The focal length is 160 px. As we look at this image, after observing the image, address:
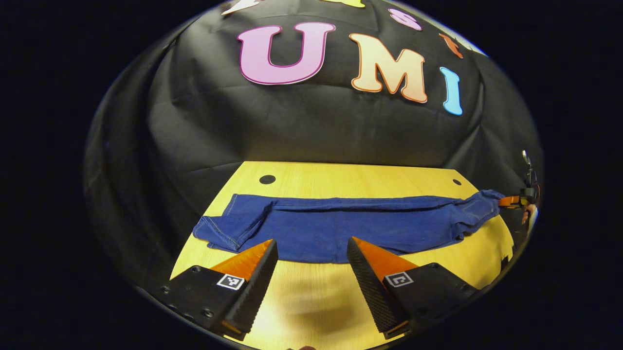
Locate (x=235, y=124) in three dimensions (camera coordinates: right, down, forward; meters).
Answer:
(-0.258, -0.205, 0.453)

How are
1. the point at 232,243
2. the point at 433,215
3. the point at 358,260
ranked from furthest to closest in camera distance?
the point at 433,215, the point at 232,243, the point at 358,260

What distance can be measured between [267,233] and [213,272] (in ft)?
0.774

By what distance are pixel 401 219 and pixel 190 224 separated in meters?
0.886

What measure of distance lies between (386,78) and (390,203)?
1.394 feet

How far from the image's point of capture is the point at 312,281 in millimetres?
203

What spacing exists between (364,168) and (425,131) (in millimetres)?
307

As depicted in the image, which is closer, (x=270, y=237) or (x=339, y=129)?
(x=270, y=237)

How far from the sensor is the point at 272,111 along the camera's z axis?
16.99 inches

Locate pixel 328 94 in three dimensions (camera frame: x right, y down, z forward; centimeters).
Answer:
(5.1, -28.1, 39.4)

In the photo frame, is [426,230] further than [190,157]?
No

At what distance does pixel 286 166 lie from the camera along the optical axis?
0.546 metres

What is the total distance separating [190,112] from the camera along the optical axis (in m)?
0.392

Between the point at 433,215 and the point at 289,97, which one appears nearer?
the point at 433,215

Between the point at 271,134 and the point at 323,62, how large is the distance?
311 millimetres

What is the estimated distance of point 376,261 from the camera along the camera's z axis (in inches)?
3.60

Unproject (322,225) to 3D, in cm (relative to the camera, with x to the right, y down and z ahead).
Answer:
(2.4, 11.4, 31.3)

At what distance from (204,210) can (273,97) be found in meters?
0.667

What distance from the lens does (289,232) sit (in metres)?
0.295

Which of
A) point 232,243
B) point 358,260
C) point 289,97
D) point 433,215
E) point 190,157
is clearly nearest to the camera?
point 358,260

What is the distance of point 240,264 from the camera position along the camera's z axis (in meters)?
0.088

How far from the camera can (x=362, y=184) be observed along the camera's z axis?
45.3cm

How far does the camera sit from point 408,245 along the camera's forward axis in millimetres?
248
